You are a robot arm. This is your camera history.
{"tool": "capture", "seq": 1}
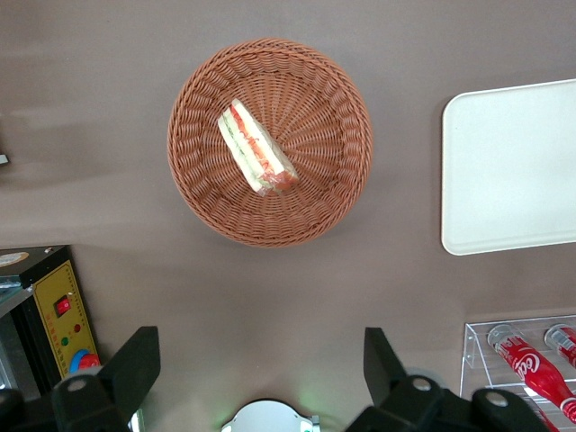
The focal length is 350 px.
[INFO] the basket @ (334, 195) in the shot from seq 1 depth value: 54.7 centimeters
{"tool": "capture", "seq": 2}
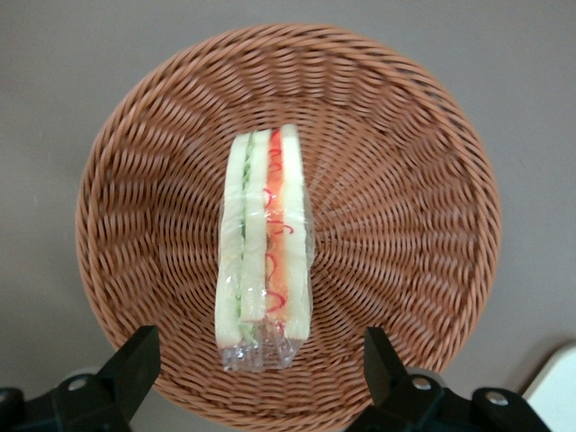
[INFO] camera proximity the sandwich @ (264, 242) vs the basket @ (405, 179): the sandwich
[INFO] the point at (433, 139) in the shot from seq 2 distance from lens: 24.0 centimeters
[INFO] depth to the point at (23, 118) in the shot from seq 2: 27.4 centimeters
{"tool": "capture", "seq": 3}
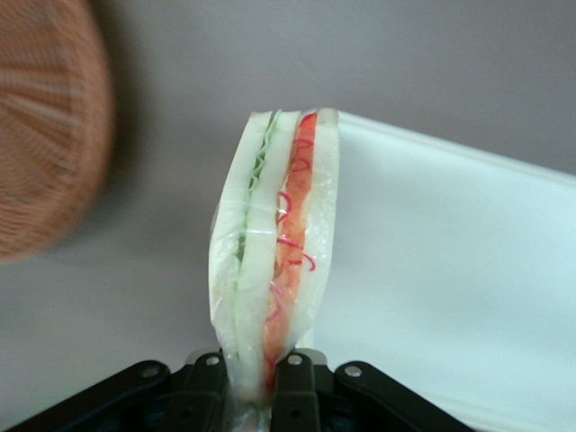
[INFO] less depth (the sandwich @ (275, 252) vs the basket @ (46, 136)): the sandwich
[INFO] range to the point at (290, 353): 12.0 centimeters
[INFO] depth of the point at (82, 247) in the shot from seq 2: 24.2 centimeters
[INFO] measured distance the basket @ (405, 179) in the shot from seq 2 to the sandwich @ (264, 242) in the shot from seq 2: 13.8 centimeters
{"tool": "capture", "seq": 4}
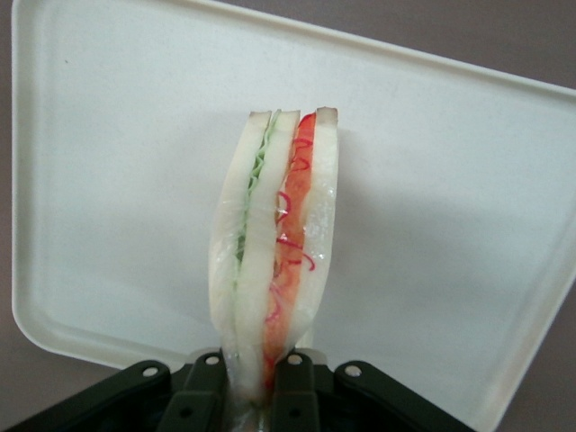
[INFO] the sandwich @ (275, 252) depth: 14.0 centimeters
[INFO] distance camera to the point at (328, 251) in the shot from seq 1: 60.8 centimeters
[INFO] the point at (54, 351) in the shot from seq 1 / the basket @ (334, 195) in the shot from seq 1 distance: 50.1 centimeters
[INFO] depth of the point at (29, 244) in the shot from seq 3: 27.9 centimeters
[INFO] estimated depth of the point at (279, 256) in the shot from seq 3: 12.9 centimeters
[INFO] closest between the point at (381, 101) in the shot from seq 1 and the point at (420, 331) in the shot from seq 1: the point at (381, 101) in the shot from seq 1
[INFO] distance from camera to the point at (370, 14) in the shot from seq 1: 49.8 centimeters
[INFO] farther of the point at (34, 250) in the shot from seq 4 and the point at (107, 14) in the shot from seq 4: the point at (34, 250) in the shot from seq 4
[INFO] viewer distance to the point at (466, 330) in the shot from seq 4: 25.5 centimeters
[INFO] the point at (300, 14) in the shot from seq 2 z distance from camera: 26.5 centimeters
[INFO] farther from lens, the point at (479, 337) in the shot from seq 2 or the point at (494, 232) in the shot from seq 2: the point at (479, 337) in the shot from seq 2
